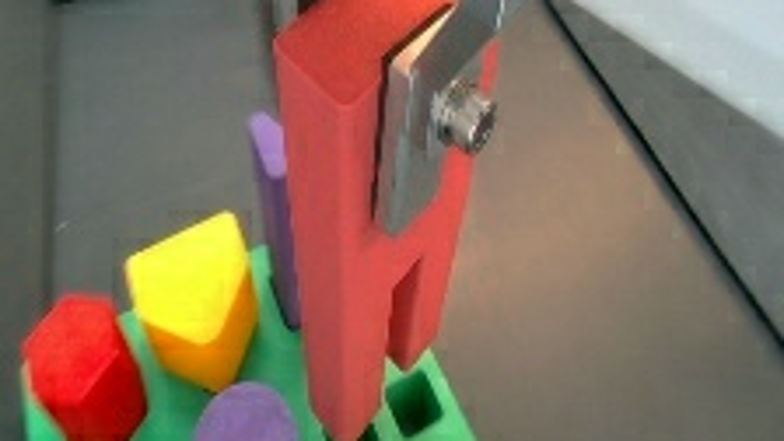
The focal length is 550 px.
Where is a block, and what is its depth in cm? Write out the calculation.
Location: (190, 292)
Endpoints: (147, 334), (252, 287)
Size in the image = √((252 - 147)² + (334 - 287)²) = 115 px
Actual size ≈ 5.9 cm
Depth = focal length × actual size / size in the image = 550 × 5.9 / 115 = 28.2 cm
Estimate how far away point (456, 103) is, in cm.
10.9
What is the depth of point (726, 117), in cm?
42.2
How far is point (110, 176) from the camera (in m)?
0.474
